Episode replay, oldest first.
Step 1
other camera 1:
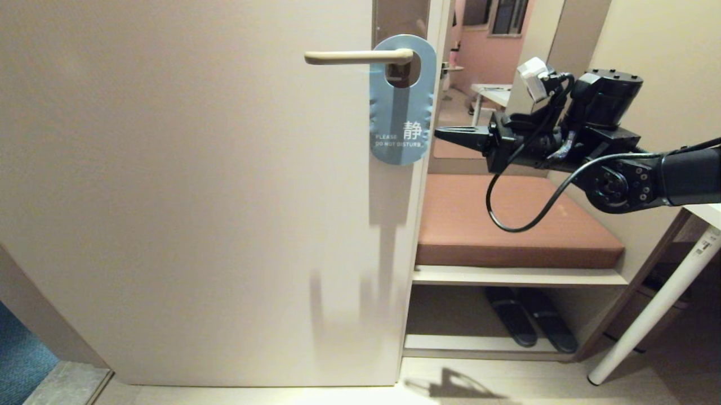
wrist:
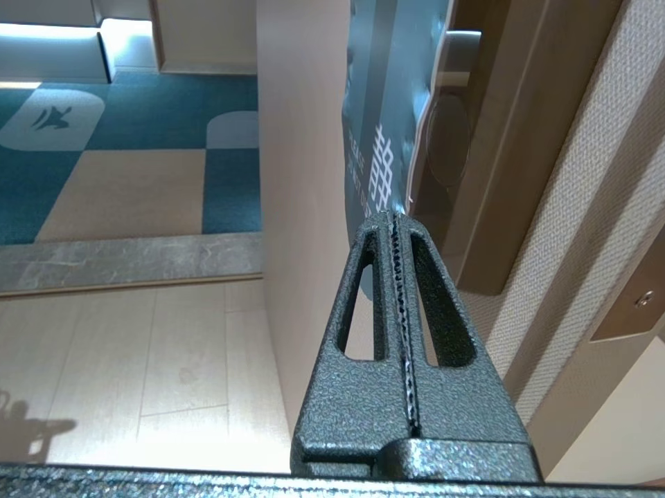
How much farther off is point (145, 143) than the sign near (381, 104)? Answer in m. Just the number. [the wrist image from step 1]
1.98

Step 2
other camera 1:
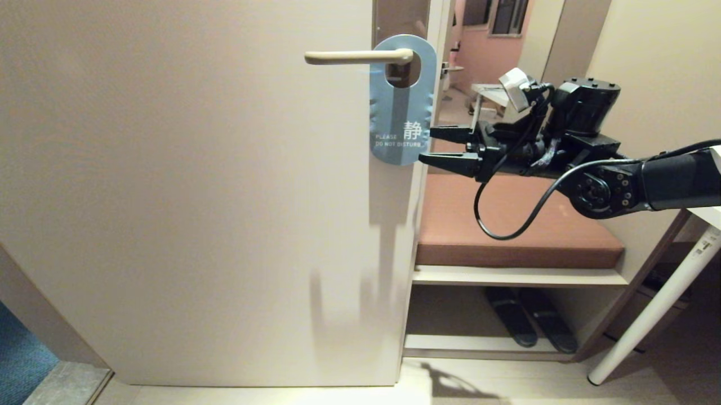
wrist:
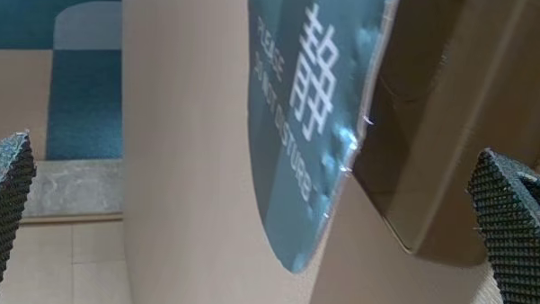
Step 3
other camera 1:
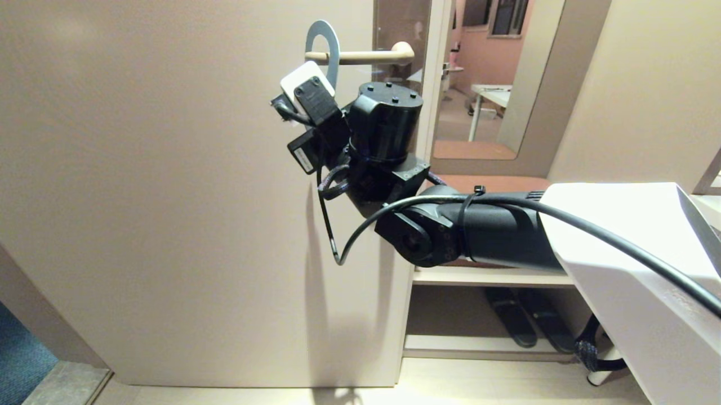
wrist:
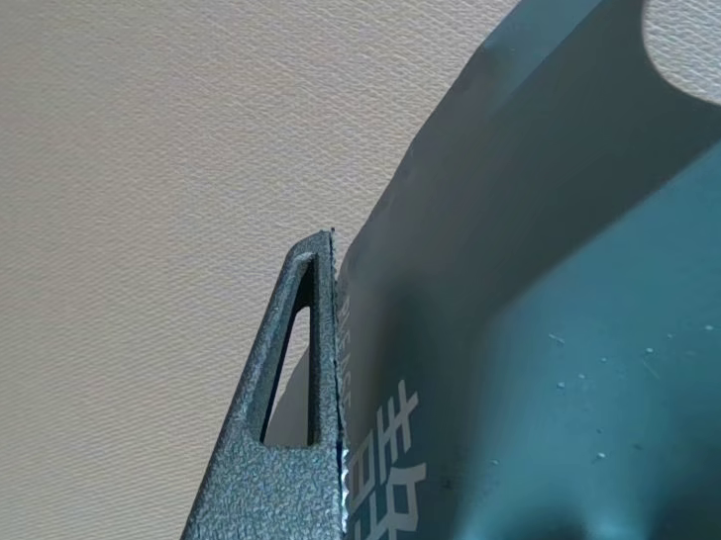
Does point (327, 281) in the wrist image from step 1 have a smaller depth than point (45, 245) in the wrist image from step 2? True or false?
True

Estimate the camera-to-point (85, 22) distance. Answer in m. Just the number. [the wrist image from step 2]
2.25

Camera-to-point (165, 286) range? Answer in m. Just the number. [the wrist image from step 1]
1.38

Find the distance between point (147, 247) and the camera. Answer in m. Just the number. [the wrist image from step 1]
1.52

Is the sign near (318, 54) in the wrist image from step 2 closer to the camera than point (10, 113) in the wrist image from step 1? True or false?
True

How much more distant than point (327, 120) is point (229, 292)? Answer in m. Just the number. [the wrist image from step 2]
0.31

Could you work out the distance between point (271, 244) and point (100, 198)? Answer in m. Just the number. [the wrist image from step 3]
0.06

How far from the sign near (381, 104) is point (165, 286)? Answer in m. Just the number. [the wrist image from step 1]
1.35

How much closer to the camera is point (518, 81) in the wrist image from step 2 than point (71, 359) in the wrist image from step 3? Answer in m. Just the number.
0.07

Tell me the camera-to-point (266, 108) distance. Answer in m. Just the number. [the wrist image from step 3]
0.17

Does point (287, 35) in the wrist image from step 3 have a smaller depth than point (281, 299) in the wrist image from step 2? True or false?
True

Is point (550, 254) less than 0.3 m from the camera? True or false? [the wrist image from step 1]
True

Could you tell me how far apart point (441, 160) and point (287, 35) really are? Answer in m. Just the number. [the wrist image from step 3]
0.05

